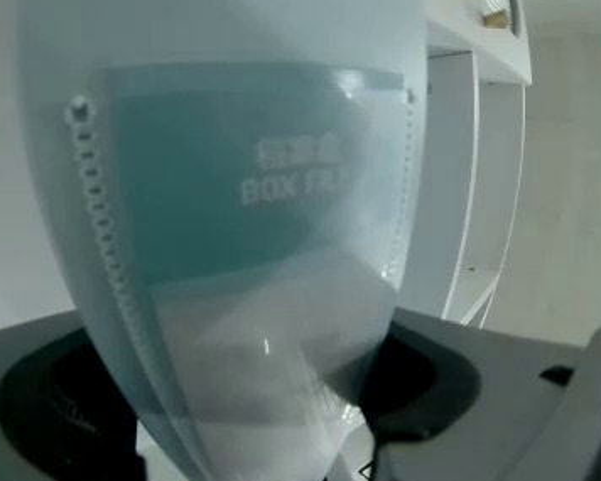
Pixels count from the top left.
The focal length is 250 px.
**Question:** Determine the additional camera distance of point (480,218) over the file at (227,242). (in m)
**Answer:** 0.462 meters.

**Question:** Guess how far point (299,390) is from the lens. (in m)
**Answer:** 0.087 meters.

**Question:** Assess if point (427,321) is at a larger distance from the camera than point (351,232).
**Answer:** Yes.

